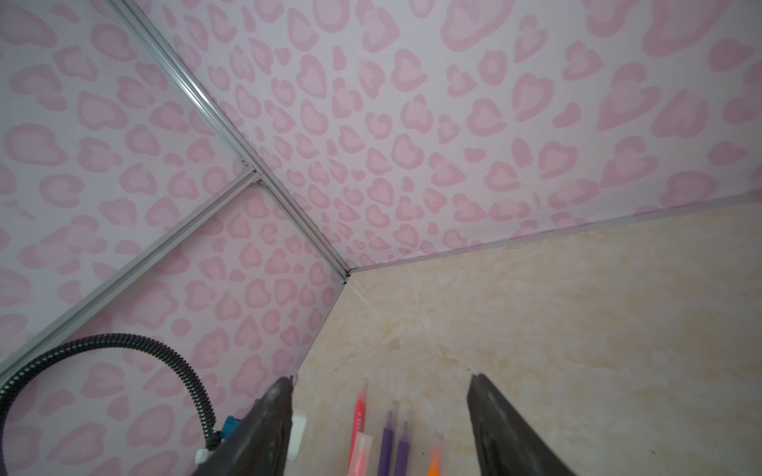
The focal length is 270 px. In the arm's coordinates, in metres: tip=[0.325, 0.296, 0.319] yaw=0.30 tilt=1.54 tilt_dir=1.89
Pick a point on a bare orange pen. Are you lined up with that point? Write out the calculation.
Bare orange pen: at (437, 435)
Where the gripper would land if it went straight down: below the image
Offset right in the image ≈ -0.105 m
Offset up in the image ≈ 0.142 m
Image right, in the arm's axes = (cos(yaw), sin(yaw)) = (cos(0.30), sin(0.30)) = (0.955, 0.296)
Image up, in the arm's axes = (-sin(yaw), cos(yaw)) = (-0.296, 0.955)
Move = offset right * image right + offset up * image up = -0.105 * (0.955, 0.296) + 0.142 * (-0.296, 0.955) = (-0.142, 0.105) m
New position = tip + move = (0.325, 0.296) + (-0.142, 0.105) = (0.183, 0.401) m
Distance to move = sqrt((-0.142)^2 + 0.105^2) = 0.177 m
Lined up (within 0.02 m)? 0.177 >= 0.02, so no
